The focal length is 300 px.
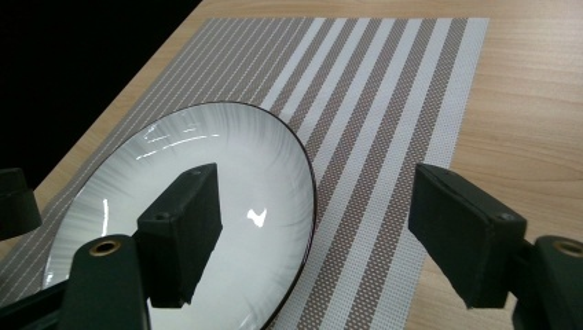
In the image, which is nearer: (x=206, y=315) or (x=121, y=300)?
(x=121, y=300)

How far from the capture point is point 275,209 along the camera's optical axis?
193 mm

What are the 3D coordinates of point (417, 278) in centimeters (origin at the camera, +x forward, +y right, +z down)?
(15.0, 6.4, 5.7)

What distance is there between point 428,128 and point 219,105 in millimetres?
147

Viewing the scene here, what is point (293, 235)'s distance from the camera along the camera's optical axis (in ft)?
0.57

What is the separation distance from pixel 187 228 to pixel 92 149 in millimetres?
278

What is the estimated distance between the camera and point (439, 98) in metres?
0.20

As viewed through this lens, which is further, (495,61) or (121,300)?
(495,61)

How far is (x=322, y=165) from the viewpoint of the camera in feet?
0.67

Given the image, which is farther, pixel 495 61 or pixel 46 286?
pixel 495 61

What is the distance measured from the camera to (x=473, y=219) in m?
0.07

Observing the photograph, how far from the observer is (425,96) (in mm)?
208

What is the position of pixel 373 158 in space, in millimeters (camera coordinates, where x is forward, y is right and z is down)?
(194, 53, -4)

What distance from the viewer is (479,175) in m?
0.17

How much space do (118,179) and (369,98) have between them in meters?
0.20

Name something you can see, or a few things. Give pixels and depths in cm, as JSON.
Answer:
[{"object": "plate", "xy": [227, 147], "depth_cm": 22.7}]

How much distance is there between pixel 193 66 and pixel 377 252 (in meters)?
0.26

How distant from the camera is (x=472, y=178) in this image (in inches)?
6.64
